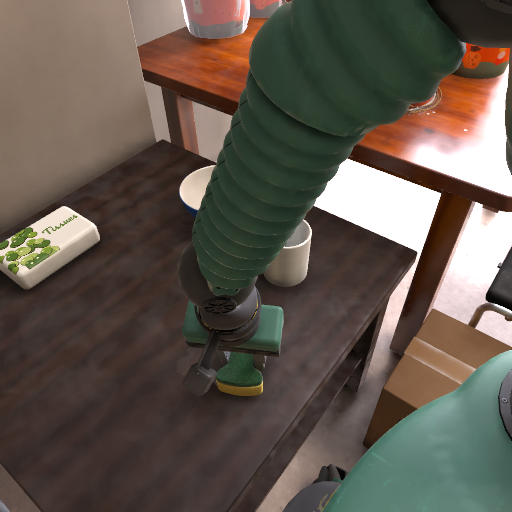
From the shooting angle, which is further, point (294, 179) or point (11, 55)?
point (11, 55)

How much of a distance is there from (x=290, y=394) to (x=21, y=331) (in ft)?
1.402

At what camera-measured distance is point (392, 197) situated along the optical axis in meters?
1.626

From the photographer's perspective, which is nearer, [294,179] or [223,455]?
[294,179]

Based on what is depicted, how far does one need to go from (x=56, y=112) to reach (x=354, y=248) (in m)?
0.621

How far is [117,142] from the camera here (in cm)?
100.1

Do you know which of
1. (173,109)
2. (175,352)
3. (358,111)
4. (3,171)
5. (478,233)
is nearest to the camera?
(358,111)

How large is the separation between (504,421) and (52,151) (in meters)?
0.867

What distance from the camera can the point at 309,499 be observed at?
0.559 metres

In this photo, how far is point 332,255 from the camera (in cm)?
79.5

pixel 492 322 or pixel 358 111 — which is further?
pixel 492 322

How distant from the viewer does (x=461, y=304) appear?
127.5 cm

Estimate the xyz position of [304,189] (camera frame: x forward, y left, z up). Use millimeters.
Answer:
(259, -28, 39)

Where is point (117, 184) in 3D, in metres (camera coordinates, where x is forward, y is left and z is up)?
(0.962, 0.299, 0.154)

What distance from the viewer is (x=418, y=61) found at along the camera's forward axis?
0.175 m

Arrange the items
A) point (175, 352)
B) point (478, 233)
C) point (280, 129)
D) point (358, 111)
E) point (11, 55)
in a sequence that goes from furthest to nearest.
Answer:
point (478, 233)
point (11, 55)
point (175, 352)
point (280, 129)
point (358, 111)

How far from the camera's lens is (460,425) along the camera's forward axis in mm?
395

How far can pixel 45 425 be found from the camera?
58.8cm

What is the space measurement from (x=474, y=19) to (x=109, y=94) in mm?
902

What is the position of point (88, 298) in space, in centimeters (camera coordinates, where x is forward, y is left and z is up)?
(73.9, 27.8, -7.0)

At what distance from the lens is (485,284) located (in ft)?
4.348

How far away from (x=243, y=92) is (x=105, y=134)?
2.646 ft

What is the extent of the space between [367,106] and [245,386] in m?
0.465
